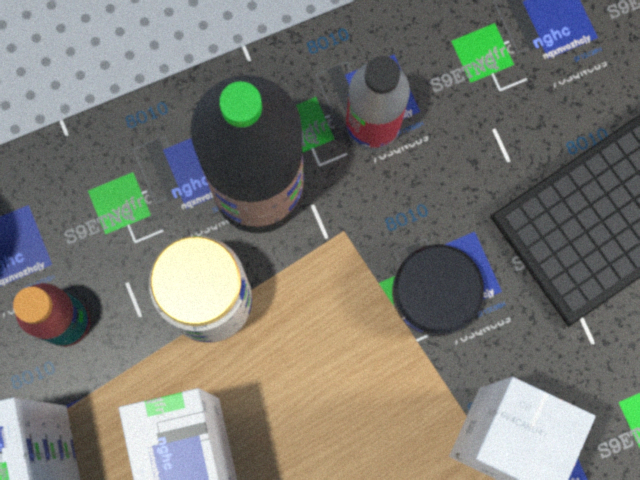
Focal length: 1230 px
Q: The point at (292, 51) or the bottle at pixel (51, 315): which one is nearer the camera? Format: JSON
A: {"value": "bottle at pixel (51, 315)"}
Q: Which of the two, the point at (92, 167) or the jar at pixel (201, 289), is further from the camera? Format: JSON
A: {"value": "point at (92, 167)"}
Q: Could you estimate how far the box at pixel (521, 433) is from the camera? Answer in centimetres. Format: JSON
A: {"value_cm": 97.3}
